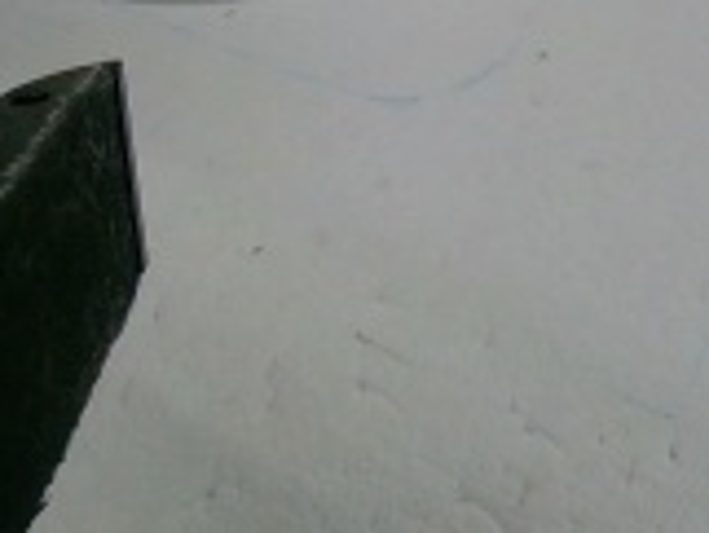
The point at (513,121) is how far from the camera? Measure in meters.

Roughly 0.236 meters.

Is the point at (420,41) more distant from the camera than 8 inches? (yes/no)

Yes

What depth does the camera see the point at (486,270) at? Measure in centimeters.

Depth: 20.9 centimeters.

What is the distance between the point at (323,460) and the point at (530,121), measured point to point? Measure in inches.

It's about 4.0 inches.

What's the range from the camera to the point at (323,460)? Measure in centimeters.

The point at (323,460) sits about 18.4 centimeters away.

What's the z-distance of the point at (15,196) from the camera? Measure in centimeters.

Maybe 8.4 centimeters.

